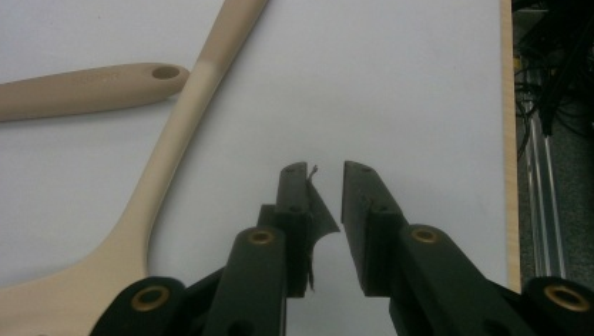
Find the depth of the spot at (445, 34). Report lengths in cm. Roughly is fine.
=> 23 cm
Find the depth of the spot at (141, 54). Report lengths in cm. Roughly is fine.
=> 19 cm
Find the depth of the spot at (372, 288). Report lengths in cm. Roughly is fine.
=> 8 cm
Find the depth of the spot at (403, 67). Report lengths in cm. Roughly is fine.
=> 21 cm
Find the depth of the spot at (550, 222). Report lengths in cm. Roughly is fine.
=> 67 cm
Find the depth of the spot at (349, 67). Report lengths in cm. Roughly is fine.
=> 21 cm
